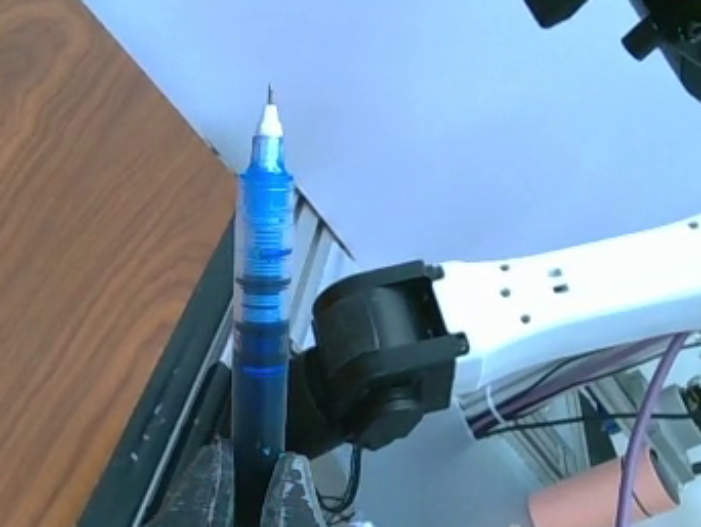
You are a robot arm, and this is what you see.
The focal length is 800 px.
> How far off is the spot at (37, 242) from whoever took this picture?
Estimated at 44 cm.
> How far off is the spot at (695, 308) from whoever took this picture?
Estimated at 45 cm.
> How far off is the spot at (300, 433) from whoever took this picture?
Estimated at 47 cm.
